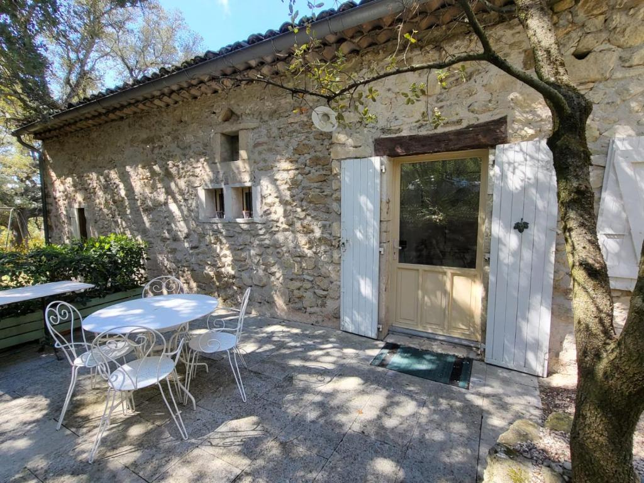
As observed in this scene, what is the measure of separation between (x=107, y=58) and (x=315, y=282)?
10.6 m

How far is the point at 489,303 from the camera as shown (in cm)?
284

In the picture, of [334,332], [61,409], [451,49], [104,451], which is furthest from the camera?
[334,332]

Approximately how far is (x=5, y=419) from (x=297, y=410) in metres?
2.19

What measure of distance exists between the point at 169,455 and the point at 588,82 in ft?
13.8

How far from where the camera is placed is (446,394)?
7.95ft

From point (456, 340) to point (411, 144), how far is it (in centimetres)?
223

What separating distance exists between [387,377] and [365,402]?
43 centimetres

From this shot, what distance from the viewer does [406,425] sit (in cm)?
207

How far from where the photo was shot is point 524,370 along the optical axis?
272cm

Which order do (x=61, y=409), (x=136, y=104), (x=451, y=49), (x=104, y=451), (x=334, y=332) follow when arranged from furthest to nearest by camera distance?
(x=136, y=104), (x=334, y=332), (x=451, y=49), (x=61, y=409), (x=104, y=451)

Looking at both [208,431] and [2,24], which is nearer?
[208,431]

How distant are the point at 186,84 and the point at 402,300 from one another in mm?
4224

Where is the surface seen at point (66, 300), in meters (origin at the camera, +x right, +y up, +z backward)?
(-3.35, -0.78, -3.82)

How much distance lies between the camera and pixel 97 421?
2.14m

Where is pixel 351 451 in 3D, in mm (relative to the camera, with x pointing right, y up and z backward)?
(190, -1336, -1842)

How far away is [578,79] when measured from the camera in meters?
2.46

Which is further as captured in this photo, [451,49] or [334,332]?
[334,332]

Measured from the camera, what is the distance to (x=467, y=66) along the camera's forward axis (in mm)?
2840

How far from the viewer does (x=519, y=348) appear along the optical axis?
273 cm

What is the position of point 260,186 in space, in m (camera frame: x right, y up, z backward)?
(-0.88, 0.79, -4.15)

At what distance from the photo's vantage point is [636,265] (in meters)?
2.30

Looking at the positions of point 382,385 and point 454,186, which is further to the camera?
point 454,186
